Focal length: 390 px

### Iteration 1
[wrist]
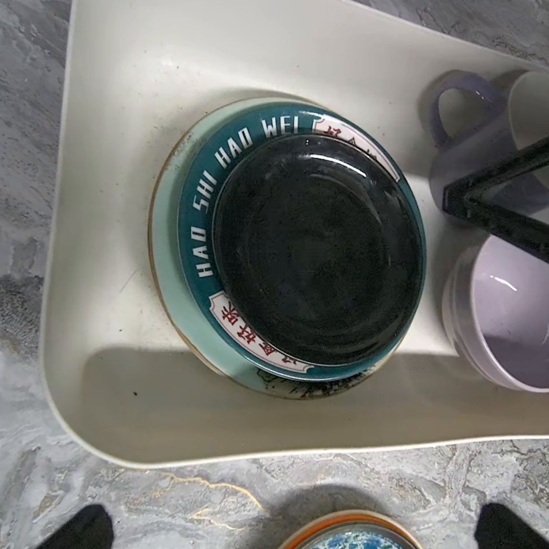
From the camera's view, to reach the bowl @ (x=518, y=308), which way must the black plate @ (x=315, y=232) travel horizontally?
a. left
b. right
b


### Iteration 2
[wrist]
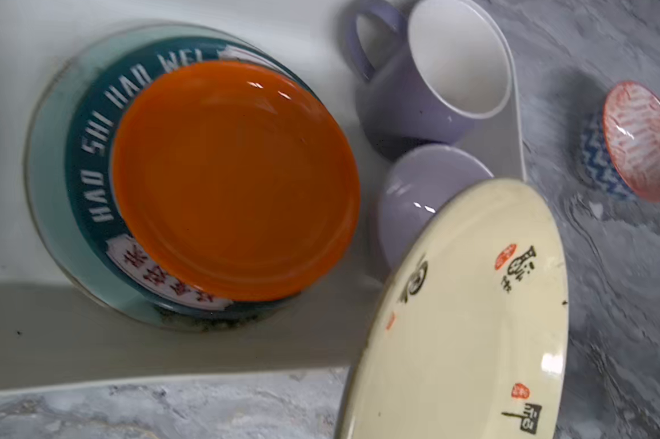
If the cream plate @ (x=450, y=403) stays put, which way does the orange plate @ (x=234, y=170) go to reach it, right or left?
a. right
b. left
a

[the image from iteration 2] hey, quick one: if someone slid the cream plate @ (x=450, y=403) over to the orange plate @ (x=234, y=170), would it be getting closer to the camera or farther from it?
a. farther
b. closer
a

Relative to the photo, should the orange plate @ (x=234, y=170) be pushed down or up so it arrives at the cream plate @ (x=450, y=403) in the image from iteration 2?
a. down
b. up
a

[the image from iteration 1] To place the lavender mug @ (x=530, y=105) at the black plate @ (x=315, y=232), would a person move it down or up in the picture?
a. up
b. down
b

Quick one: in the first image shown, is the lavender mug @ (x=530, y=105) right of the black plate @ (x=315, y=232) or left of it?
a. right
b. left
a

